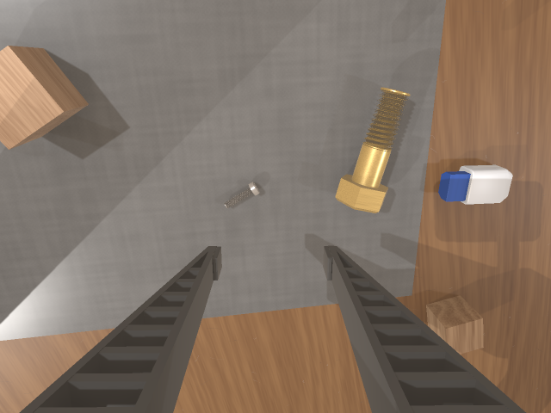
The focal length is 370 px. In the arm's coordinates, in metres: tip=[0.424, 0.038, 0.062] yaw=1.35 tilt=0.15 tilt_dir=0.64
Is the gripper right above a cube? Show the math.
Cube: pixel (33, 95)
Where the gripper would land: (257, 192)
Gap right in the picture ≈ -0.119 m
Gap up in the picture ≈ 0.069 m
Picture right, in the arm's axes = (cos(yaw), sin(yaw)) = (cos(1.35), sin(1.35)) = (0.219, 0.976)
Picture up, in the arm's axes = (-sin(yaw), cos(yaw)) = (-0.976, 0.219)
Move = gap right * picture right + gap up * picture up = -0.119 * (0.219, 0.976) + 0.069 * (-0.976, 0.219) = (-0.093, -0.101) m
Goal = tip + move = (0.424, 0.038) + (-0.093, -0.101) = (0.331, -0.063) m
Length of the move = sqrt((-0.093)^2 + (-0.101)^2) = 0.137 m
Lined up (within 0.02 m)? 0.137 >= 0.02, so no
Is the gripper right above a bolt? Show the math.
Bolt: pixel (373, 157)
Where the gripper would land: (257, 192)
Gap right in the picture ≈ 0.075 m
Gap up in the picture ≈ 0.027 m
Picture right, in the arm's axes = (cos(yaw), sin(yaw)) = (cos(1.35), sin(1.35)) = (0.219, 0.976)
Picture up, in the arm's axes = (-sin(yaw), cos(yaw)) = (-0.976, 0.219)
Move = gap right * picture right + gap up * picture up = 0.075 * (0.219, 0.976) + 0.027 * (-0.976, 0.219) = (-0.010, 0.079) m
Goal = tip + move = (0.424, 0.038) + (-0.010, 0.079) = (0.414, 0.117) m
Length of the move = sqrt((-0.010)^2 + 0.079^2) = 0.080 m
Lined up (within 0.02 m)? 0.080 >= 0.02, so no
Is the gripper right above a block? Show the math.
Block: pixel (456, 323)
Where the gripper would land: (257, 192)
Gap right in the picture ≈ 0.157 m
Gap up in the picture ≈ -0.110 m
Picture right, in the arm's axes = (cos(yaw), sin(yaw)) = (cos(1.35), sin(1.35)) = (0.219, 0.976)
Picture up, in the arm's axes = (-sin(yaw), cos(yaw)) = (-0.976, 0.219)
Move = gap right * picture right + gap up * picture up = 0.157 * (0.219, 0.976) + (-0.110) * (-0.976, 0.219) = (0.142, 0.129) m
Goal = tip + move = (0.424, 0.038) + (0.142, 0.129) = (0.566, 0.167) m
Length of the move = sqrt(0.142^2 + 0.129^2) = 0.192 m
Lined up (within 0.02 m)? 0.192 >= 0.02, so no
